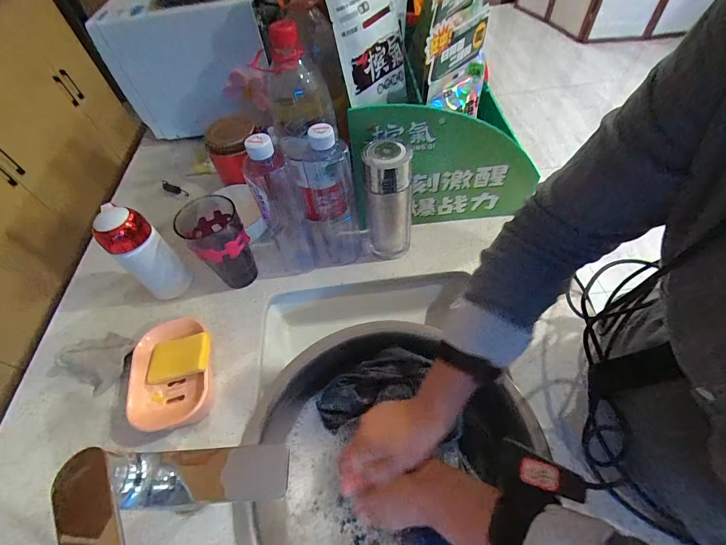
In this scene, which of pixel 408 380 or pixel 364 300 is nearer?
pixel 408 380

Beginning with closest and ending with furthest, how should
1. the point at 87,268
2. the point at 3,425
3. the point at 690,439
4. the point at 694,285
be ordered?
the point at 694,285, the point at 690,439, the point at 3,425, the point at 87,268

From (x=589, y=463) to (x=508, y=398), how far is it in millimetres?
103

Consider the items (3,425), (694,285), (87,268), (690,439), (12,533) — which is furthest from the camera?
(87,268)

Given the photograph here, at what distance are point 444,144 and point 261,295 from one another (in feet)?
1.20

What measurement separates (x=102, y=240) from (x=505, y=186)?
59.9 centimetres

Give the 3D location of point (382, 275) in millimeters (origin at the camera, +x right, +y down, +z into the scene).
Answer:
(31, 5, 565)

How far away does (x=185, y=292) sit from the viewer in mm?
572

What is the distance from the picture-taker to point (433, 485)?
0.32 meters

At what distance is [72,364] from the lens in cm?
47.8

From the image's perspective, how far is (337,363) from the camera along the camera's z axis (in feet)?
1.72

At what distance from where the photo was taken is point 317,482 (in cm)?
46.7

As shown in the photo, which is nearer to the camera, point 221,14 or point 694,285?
point 694,285

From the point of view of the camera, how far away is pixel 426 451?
1.090ft

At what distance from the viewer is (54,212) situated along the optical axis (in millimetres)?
1491

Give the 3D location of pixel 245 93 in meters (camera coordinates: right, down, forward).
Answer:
(-0.245, -0.373, 0.719)

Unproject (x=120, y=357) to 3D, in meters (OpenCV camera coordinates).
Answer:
(-0.346, 0.122, 0.490)

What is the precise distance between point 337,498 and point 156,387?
28.0cm

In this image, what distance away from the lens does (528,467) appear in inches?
11.56

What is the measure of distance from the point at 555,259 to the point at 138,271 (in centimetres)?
54.2

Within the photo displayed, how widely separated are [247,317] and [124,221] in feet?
0.70

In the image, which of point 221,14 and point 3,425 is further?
point 221,14

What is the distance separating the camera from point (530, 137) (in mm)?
2166
